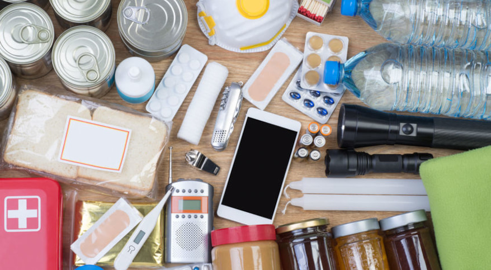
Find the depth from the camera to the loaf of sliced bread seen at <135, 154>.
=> ~88.5 centimeters.
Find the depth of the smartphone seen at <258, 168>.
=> ~91.5 centimeters.
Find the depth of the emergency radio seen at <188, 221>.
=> ~87.8 centimeters.
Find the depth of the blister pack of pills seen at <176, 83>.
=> ~91.8 centimeters.
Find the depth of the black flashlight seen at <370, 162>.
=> ~90.3 centimeters.
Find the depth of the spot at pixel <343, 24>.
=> ~95.2 centimeters.
